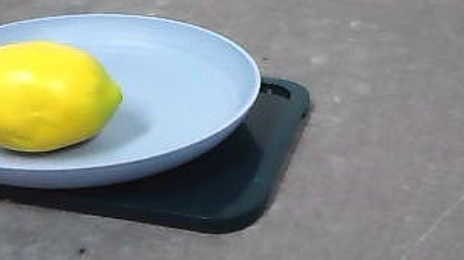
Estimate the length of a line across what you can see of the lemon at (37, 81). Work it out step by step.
Physical span: about 5.7 cm
Edge pixels: (37, 42), (37, 150)
Span in pixels = 150 - 42 = 108 px
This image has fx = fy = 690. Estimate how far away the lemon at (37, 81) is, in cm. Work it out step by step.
Depth = focal length * physical span / span in pixels = 690 * 5.7 / 108 = 36.4 cm
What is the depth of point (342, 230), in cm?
35.3
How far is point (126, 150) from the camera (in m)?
0.384
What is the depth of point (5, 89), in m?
0.341
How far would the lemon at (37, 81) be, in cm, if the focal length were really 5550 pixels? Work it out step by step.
Depth = focal length * physical span / span in pixels = 5550 * 5.7 / 108 = 292.9 cm
